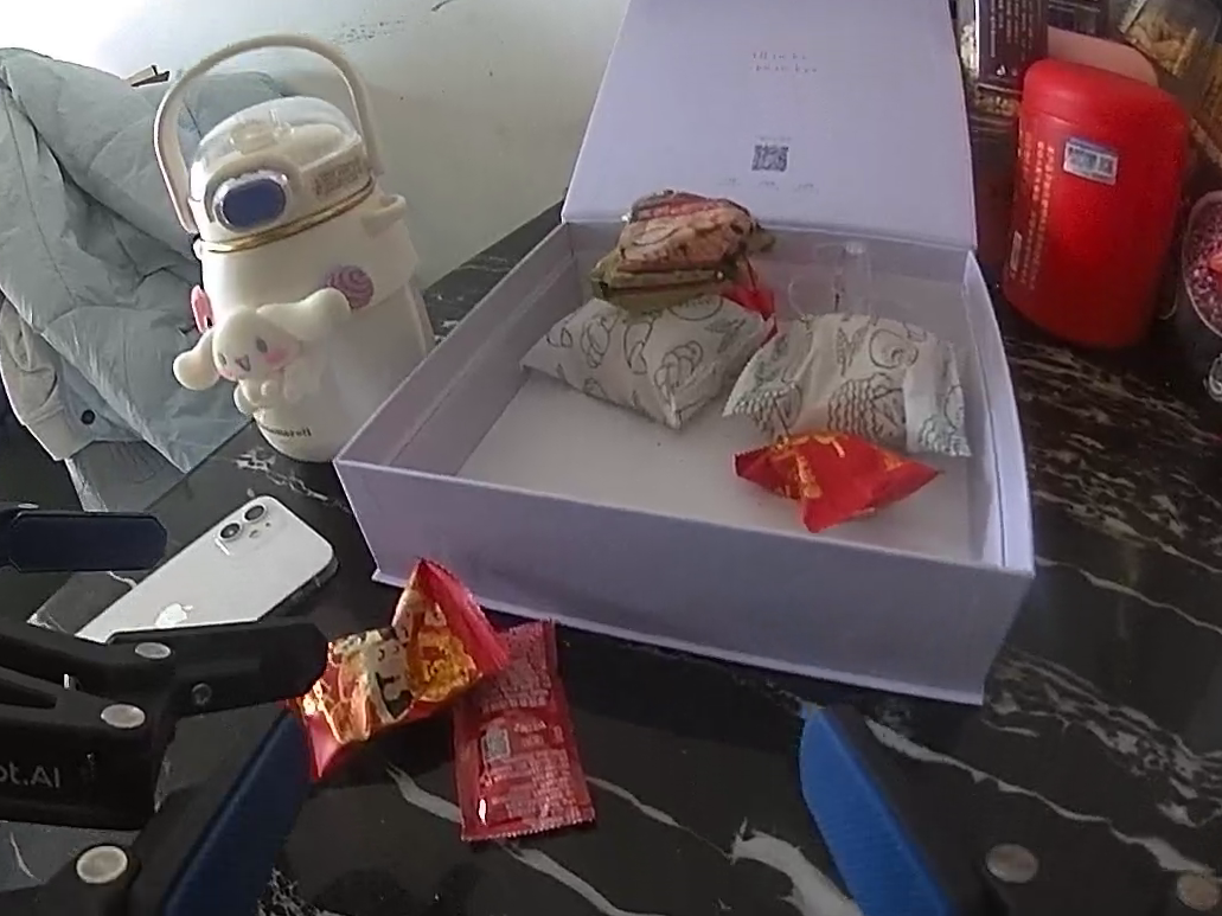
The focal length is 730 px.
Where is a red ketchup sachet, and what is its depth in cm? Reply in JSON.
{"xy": [517, 761], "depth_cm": 21.0}
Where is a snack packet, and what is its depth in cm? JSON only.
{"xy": [392, 676], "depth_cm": 22.0}
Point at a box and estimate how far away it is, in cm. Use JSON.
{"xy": [781, 71], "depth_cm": 36.4}
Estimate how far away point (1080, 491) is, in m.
0.256
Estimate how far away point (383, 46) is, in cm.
72.3
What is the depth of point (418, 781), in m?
0.216
